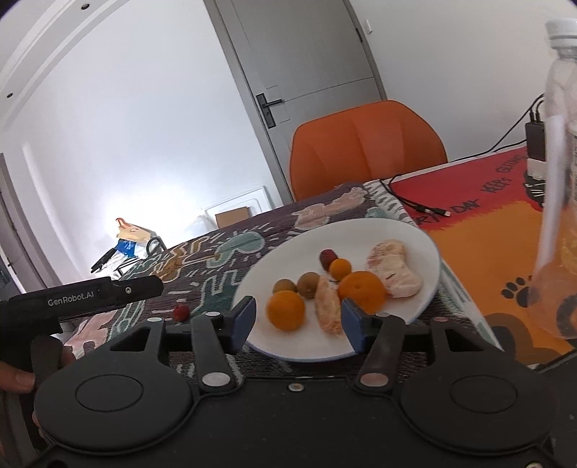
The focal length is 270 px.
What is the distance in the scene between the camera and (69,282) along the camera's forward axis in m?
2.022

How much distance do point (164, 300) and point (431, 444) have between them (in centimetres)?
44.2

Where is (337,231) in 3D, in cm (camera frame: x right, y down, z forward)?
(5.2, -0.9, 33.7)

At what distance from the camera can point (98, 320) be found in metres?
0.419

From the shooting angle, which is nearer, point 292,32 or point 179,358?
point 179,358

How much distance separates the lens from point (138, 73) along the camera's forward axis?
4.595 ft

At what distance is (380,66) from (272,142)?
2.860ft

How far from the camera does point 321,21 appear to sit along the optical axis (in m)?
1.313

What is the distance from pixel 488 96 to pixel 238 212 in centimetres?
161.6

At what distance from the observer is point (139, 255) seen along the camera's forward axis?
1.733 meters

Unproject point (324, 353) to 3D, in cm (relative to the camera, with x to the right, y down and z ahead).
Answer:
(2.0, 8.2, 17.9)

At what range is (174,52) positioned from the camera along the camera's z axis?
136.3 centimetres

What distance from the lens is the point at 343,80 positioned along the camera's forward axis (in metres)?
1.498

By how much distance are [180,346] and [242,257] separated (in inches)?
14.33

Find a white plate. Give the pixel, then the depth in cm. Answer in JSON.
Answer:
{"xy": [415, 238], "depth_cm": 25.8}

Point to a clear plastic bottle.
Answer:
(557, 180)

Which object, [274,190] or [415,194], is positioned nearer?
[415,194]

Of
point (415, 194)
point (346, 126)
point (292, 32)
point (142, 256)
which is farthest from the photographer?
point (142, 256)

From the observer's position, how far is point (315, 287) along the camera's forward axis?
0.273 meters
